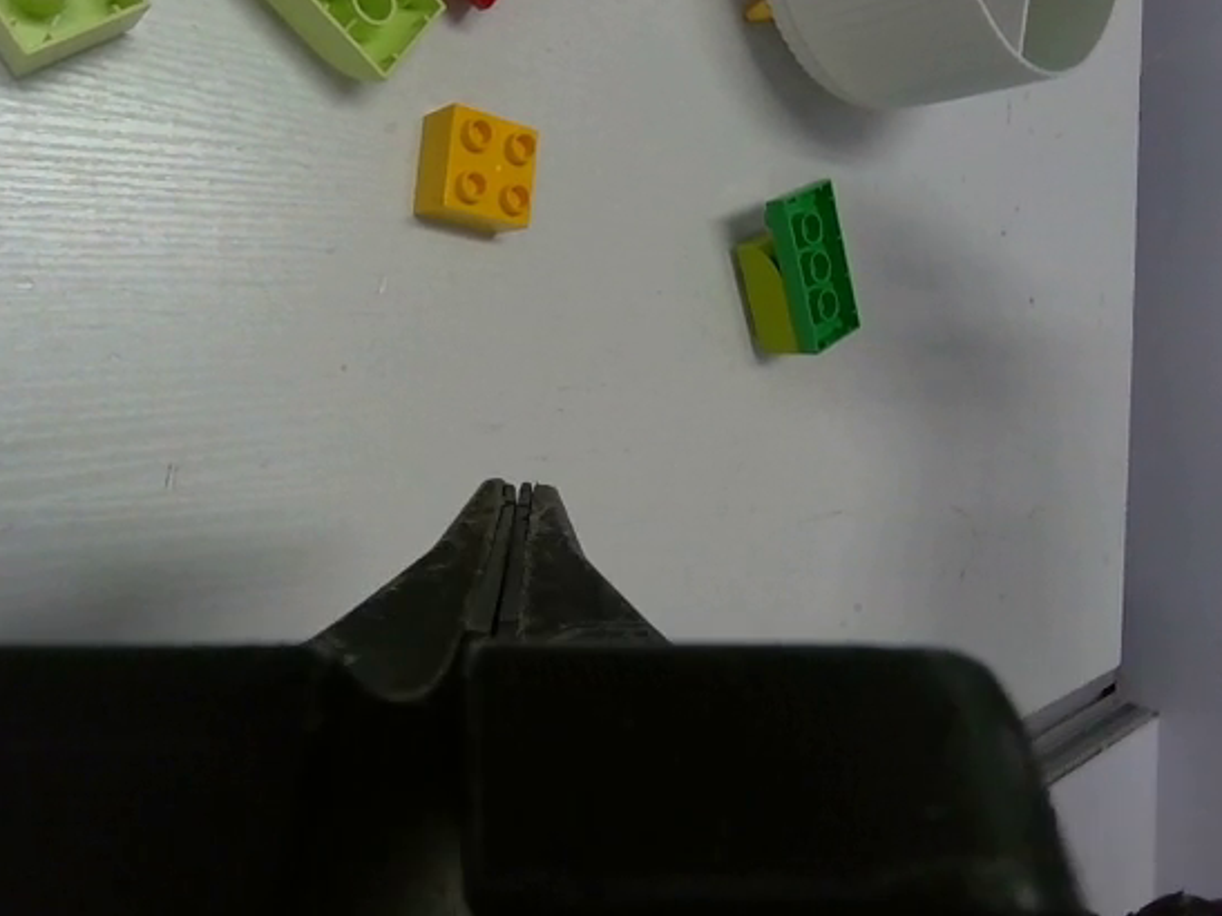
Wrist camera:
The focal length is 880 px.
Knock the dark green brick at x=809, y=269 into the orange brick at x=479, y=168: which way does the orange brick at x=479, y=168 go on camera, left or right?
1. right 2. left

2

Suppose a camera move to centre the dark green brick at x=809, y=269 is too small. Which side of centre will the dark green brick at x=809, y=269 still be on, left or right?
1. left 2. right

2

